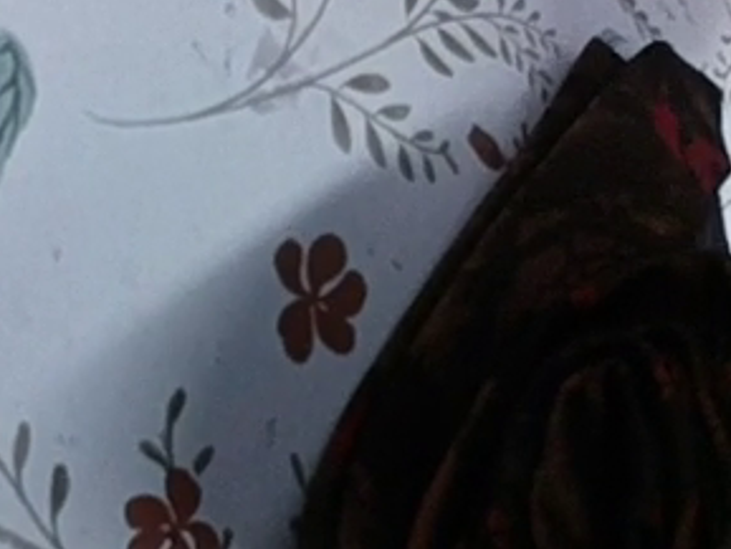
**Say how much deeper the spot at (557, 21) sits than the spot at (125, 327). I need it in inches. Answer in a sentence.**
From the camera, the spot at (557, 21) is more distant than the spot at (125, 327) by 3.2in.

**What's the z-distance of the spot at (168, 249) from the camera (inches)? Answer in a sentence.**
From the viewpoint of this photo, the spot at (168, 249) is 3.7in away.

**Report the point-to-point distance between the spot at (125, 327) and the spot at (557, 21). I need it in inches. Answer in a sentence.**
The direct distance between the spot at (125, 327) and the spot at (557, 21) works out to 4.7in.

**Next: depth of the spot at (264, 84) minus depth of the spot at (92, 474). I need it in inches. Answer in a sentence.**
The depth of the spot at (264, 84) exceeds that of the spot at (92, 474) by 1.0in.

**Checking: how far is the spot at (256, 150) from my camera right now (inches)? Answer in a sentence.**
The spot at (256, 150) has a depth from the camera of 4.1in.

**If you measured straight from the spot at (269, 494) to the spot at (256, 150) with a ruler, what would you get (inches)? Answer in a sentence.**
The distance from the spot at (269, 494) to the spot at (256, 150) is 1.6in.

